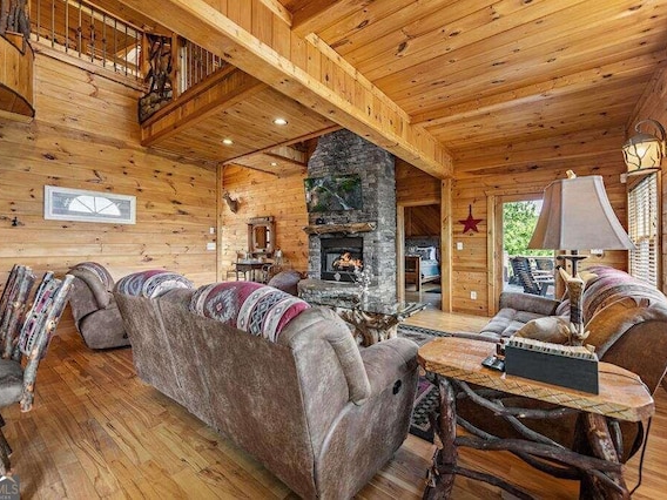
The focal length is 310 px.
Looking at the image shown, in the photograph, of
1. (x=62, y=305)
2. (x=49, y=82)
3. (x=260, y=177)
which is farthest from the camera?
(x=260, y=177)

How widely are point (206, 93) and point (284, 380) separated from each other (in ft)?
10.8

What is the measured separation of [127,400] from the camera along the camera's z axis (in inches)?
87.3

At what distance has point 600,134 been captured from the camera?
4.26 meters

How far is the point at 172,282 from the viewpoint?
6.08 feet

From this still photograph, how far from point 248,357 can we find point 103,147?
14.2ft

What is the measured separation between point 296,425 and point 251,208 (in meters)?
7.32

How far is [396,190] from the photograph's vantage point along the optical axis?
20.7 feet

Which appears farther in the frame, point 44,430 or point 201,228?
point 201,228

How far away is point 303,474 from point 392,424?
0.52 meters

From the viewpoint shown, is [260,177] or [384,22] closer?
[384,22]

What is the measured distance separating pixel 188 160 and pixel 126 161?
944mm

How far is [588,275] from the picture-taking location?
122 inches

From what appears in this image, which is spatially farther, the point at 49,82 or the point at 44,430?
the point at 49,82

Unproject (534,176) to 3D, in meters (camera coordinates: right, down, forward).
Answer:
(2.94, -1.08, 4.73)

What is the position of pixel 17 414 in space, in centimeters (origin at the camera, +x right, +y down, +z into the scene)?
(-211, 110, 199)

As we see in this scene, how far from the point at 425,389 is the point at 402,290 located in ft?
12.6

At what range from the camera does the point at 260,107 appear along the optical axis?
321cm

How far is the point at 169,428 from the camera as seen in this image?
6.24 ft

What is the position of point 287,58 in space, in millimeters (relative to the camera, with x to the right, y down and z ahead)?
(-324, -1315, 2130)

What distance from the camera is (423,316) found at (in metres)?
5.19

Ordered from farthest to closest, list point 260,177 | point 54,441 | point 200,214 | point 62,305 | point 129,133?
point 260,177
point 200,214
point 129,133
point 54,441
point 62,305

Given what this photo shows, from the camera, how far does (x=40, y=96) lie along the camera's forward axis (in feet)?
11.6
